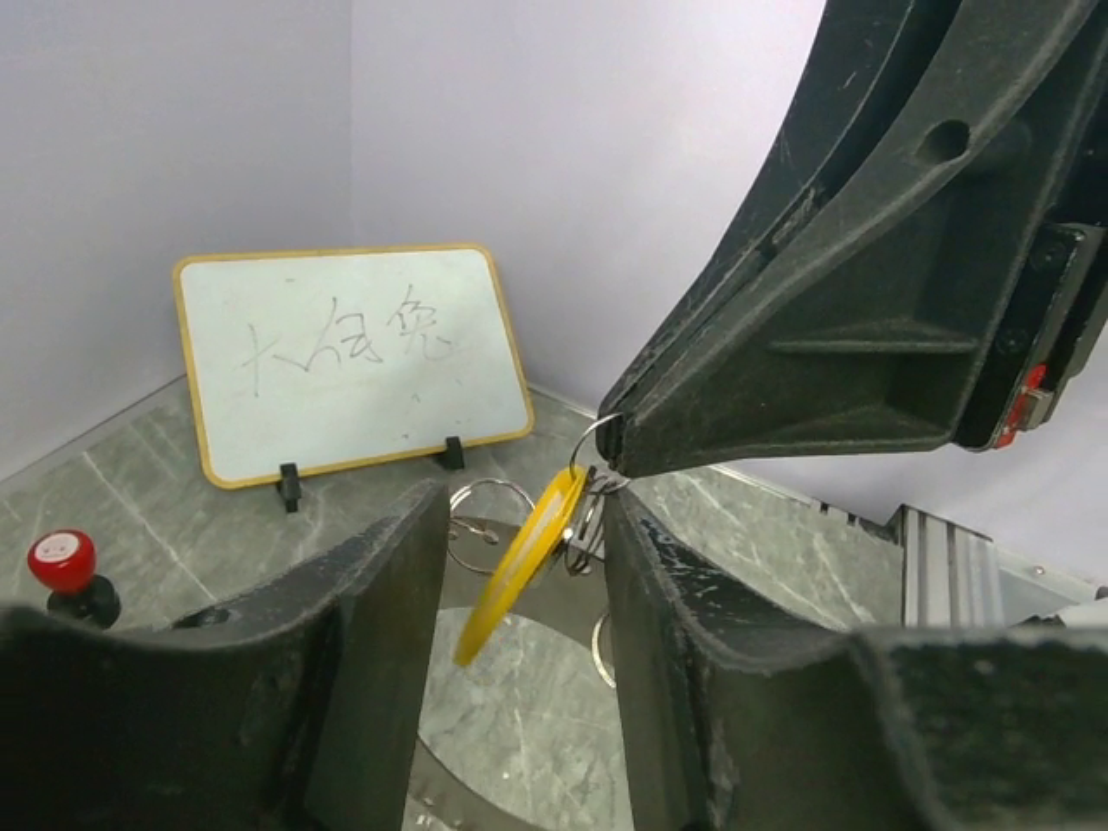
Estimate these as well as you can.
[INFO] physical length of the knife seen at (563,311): not in view
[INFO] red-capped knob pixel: (64,560)
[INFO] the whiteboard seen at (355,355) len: 299 mm
